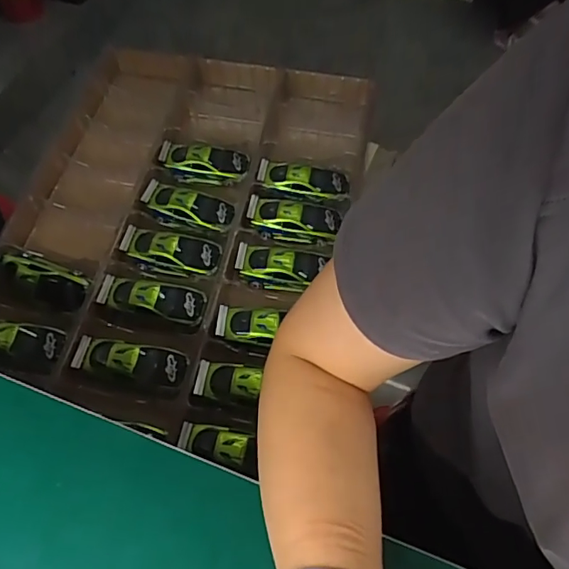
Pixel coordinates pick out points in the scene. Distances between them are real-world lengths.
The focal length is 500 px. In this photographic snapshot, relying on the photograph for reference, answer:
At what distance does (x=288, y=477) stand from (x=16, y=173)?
1.563 metres

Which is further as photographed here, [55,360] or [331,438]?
[55,360]

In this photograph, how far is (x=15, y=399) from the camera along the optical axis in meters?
0.344

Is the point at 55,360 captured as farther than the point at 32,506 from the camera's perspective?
Yes

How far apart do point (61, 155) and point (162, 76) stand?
0.232 metres

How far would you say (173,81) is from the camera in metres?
0.847

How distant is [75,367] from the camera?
0.572 m

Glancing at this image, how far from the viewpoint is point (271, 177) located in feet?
2.315

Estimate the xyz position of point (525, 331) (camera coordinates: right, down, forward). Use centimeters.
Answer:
(10.1, 2.0, 20.7)

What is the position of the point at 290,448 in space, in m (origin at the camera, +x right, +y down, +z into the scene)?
(0.003, 0.092, 0.278)

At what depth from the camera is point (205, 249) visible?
650mm

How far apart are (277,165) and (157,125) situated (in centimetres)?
26.4

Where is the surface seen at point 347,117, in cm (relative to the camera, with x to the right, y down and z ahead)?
(10.6, -28.2, 83.5)

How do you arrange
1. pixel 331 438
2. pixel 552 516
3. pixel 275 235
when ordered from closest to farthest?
pixel 552 516
pixel 331 438
pixel 275 235

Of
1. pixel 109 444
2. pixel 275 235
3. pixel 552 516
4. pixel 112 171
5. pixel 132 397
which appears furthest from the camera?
pixel 112 171

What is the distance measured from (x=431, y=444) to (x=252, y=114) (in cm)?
60.9

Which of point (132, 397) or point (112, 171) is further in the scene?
point (112, 171)

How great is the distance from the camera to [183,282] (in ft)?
2.072

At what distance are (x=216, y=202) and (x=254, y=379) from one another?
26.1 cm

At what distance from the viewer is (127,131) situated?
80.0 centimetres

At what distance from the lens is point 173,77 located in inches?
33.22

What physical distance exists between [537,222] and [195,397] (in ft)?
1.458

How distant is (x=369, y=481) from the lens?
0.912ft
